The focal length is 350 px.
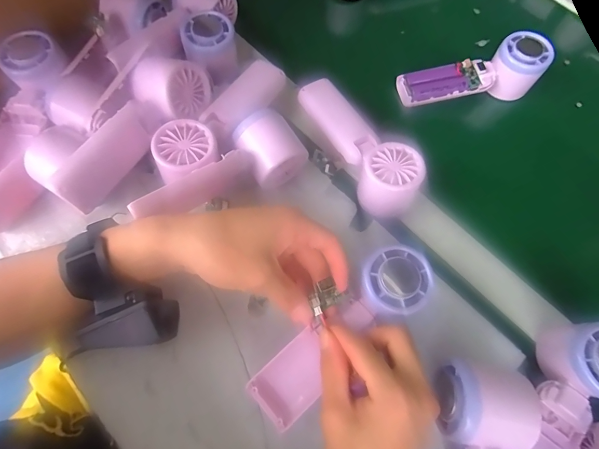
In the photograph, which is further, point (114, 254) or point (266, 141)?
point (266, 141)

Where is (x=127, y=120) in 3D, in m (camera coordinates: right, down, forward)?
(-0.148, -0.089, 0.305)

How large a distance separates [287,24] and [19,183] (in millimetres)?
421

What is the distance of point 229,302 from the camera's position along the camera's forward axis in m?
0.310

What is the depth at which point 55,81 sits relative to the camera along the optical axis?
349 millimetres

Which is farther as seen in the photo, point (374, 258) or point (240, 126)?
point (240, 126)

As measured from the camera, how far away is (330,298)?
0.892 feet

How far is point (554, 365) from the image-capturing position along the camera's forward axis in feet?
0.961

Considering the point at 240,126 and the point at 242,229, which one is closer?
the point at 242,229

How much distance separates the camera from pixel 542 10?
575 millimetres

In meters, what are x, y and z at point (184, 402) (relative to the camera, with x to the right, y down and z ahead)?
(-0.090, 0.139, 0.277)

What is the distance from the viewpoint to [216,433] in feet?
0.883

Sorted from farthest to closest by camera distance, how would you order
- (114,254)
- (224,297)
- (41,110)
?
(41,110), (224,297), (114,254)

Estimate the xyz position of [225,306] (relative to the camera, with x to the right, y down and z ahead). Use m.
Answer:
(-0.065, 0.071, 0.308)

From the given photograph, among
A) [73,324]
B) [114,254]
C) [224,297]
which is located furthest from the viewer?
[224,297]

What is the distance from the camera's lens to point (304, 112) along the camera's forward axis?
0.387m

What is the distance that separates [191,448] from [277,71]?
34.9cm

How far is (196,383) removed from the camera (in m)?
0.284

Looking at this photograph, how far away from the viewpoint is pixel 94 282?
0.242 metres

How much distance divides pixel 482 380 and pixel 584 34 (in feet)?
1.910

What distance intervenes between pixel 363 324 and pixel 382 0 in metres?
0.462

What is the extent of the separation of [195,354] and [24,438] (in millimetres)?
209

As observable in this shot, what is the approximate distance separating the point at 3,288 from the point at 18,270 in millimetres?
14
